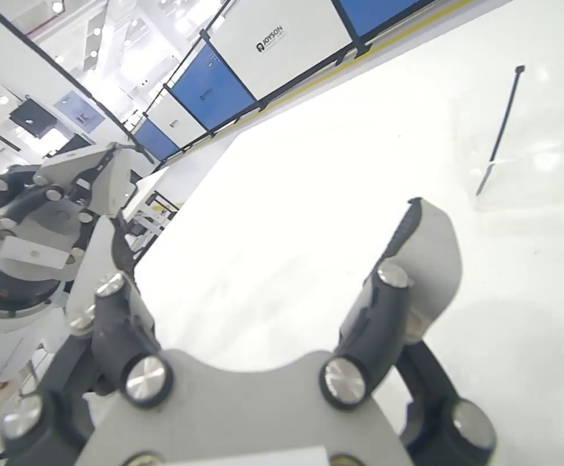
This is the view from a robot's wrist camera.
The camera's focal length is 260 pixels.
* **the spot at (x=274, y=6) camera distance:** 163 cm
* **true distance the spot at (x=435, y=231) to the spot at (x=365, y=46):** 212 cm
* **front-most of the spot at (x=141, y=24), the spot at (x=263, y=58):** the spot at (x=263, y=58)
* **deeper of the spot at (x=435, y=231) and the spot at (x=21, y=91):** the spot at (x=21, y=91)
